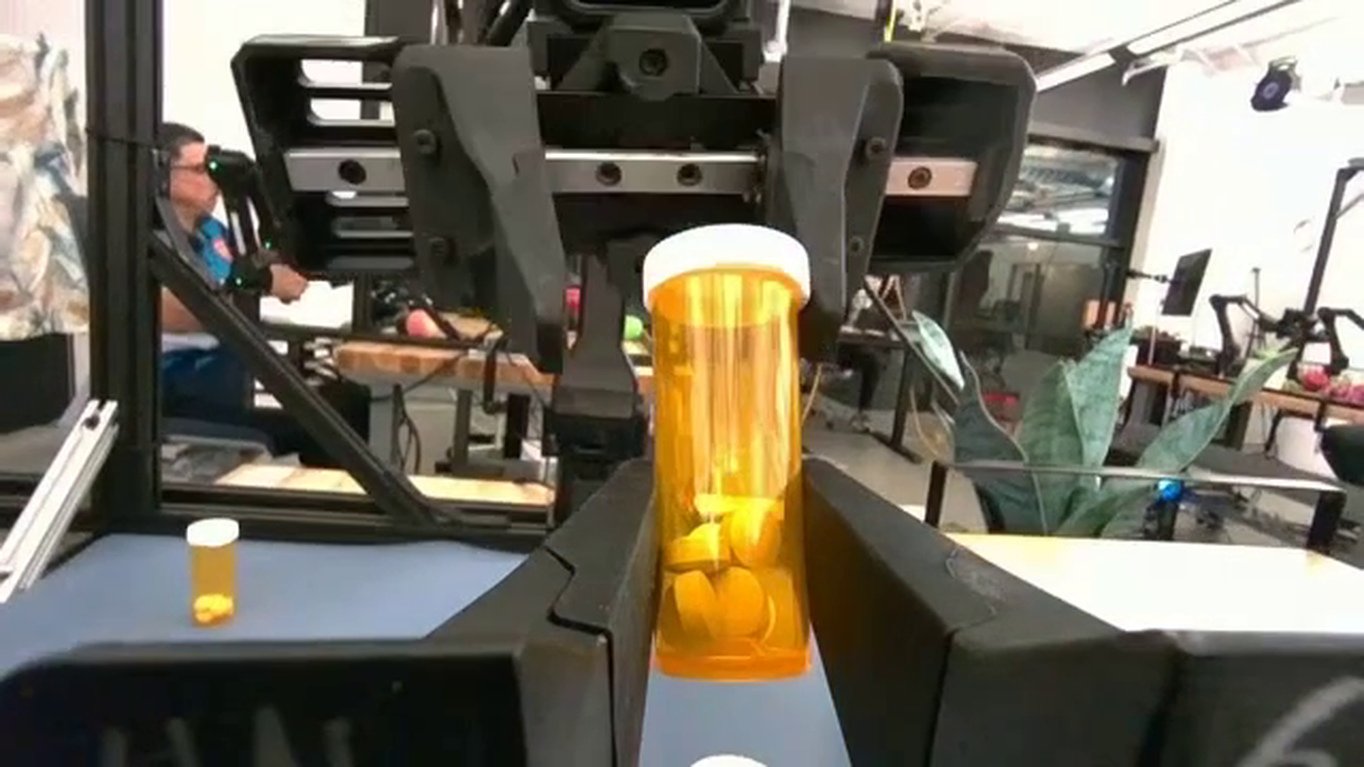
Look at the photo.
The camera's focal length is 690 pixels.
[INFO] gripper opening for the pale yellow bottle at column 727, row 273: 0.8 inches.
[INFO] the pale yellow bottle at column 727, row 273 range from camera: 3.9 inches.
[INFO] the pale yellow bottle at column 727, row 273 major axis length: 2.4 inches.
